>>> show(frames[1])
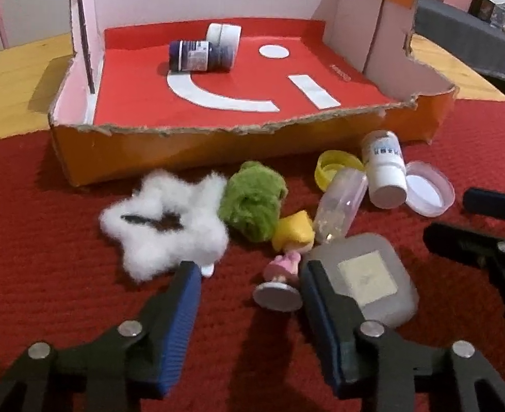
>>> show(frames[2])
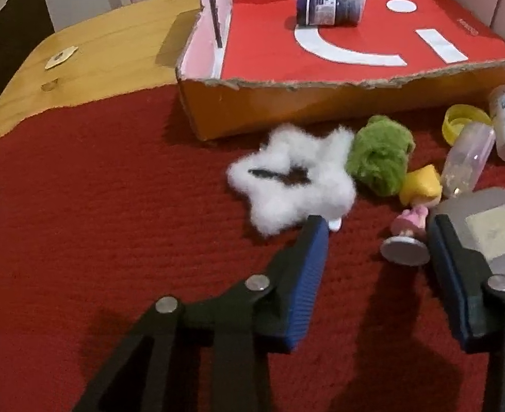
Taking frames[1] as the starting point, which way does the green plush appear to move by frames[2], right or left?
right

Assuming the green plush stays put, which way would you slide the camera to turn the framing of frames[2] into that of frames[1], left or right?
right

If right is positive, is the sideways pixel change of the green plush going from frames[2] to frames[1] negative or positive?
negative

